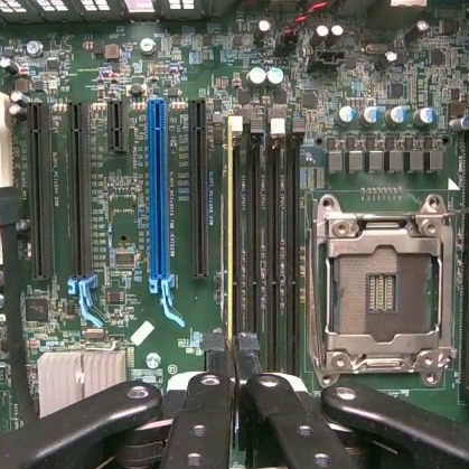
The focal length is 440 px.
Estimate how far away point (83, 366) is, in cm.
23.2
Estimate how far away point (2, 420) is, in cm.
23.9
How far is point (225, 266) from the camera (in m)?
0.23
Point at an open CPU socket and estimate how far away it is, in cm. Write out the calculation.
Position in the image: (384, 283)
Edges: (381, 214), (381, 372)
Size in pixels = 372 - 214 = 158 px
Real size ≈ 8.4 cm
Distance = focal length × real size / size in pixels = 440 × 8.4 / 158 = 23.4 cm
